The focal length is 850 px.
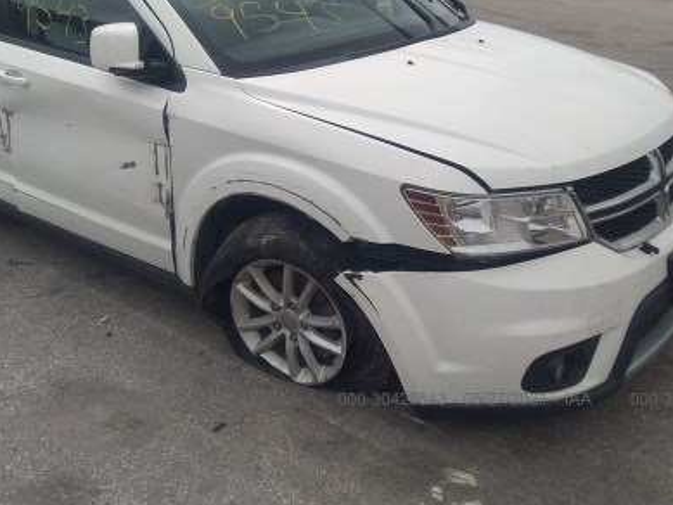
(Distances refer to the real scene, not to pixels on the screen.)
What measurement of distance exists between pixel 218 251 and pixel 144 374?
64cm

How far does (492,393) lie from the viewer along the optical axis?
2.75 metres

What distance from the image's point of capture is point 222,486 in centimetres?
281

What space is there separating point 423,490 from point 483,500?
0.63ft

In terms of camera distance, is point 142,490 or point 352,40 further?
point 352,40

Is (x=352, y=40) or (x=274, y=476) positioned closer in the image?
(x=274, y=476)

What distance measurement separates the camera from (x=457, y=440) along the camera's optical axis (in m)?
3.03

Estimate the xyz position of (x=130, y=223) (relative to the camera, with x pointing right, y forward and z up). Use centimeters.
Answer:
(-87, 357, 12)

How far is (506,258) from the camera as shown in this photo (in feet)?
8.57

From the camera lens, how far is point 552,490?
279 cm

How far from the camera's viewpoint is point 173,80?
10.5 ft

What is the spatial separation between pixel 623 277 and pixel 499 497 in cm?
80

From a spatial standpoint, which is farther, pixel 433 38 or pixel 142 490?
pixel 433 38

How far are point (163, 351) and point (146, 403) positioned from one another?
0.40m

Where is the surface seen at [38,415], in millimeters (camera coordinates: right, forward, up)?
(-1110, 3193, -607)

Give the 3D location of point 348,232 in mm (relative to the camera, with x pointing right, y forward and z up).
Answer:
(39, 2742, 66)

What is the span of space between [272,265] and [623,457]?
139cm

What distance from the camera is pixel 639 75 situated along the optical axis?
12.3 feet

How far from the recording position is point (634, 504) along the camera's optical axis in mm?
2727

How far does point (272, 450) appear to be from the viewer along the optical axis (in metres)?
2.98

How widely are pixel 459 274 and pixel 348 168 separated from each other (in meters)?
0.49
